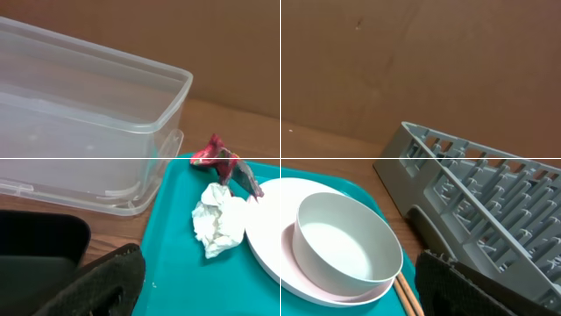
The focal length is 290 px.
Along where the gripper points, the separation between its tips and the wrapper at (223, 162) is 0.215 m.
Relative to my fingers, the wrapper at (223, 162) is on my left.
